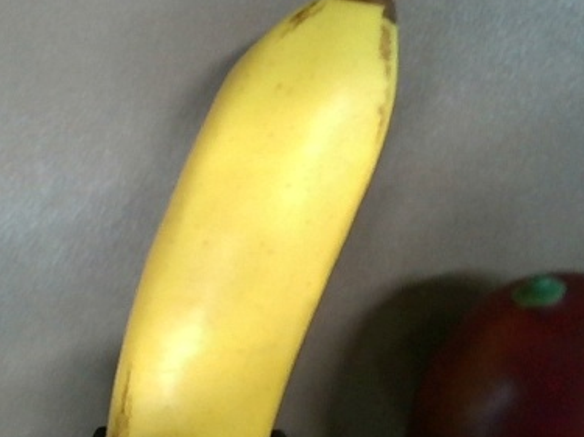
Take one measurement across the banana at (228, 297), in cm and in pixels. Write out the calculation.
True size: about 3.3 cm
Edges: (144, 272), (308, 321)
Size in pixels = sqrt((308 - 144)^2 + (321 - 272)^2) = 171 px
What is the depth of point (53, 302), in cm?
16.0
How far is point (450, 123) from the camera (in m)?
0.145
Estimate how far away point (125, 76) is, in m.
0.147
